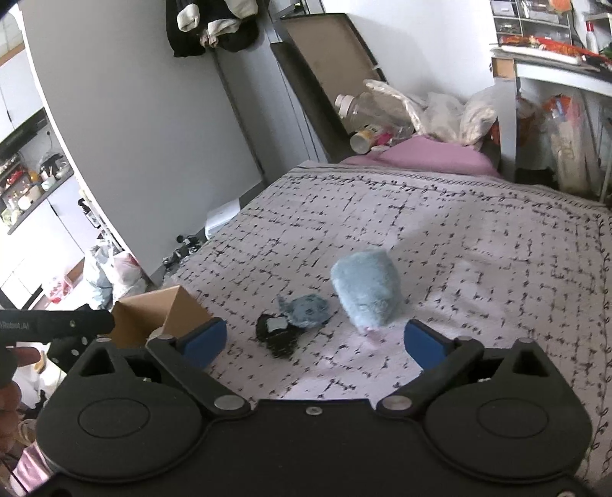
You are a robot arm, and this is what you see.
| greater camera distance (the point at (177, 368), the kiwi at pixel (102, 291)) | Not in frame. |
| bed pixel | (459, 244) |
